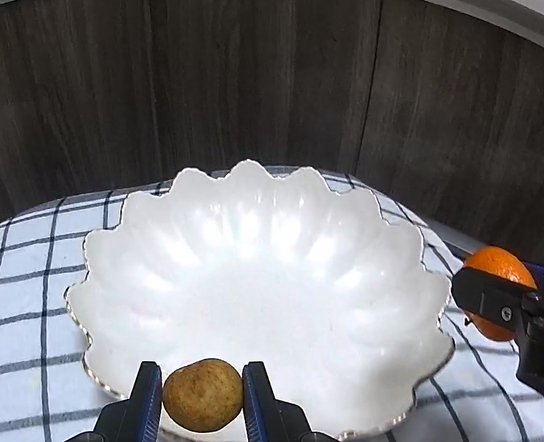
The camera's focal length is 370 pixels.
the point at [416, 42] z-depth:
42.4 centimeters
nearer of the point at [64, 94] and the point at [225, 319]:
the point at [225, 319]
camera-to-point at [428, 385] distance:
26.4 centimeters
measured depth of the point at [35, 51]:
39.6 centimeters
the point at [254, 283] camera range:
33.1 centimeters
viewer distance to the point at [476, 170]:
47.0 centimeters
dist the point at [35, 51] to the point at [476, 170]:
62.0 centimeters
